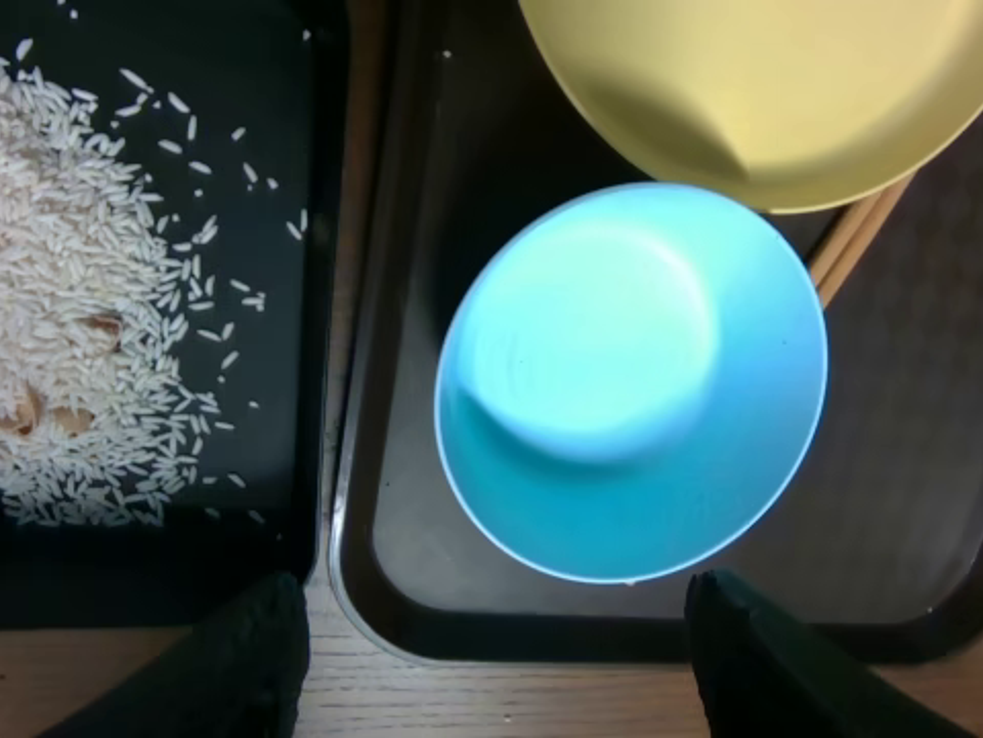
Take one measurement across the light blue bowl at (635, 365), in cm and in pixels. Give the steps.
Physical size ≈ 12.1 cm
Edges: (483, 531), (779, 235)
Size in the image = √((779 - 483)² + (531 - 235)²) = 419 px
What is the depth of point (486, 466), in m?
0.218
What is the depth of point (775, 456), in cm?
21.5
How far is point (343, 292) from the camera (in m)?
0.211
